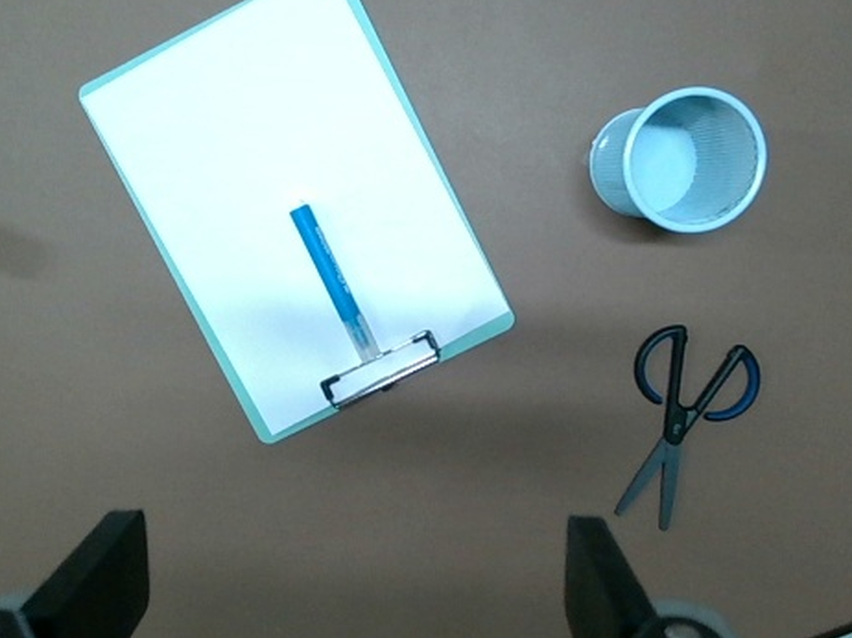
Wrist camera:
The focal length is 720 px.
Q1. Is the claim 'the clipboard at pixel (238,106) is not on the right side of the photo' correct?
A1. yes

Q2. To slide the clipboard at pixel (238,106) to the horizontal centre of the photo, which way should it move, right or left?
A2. right

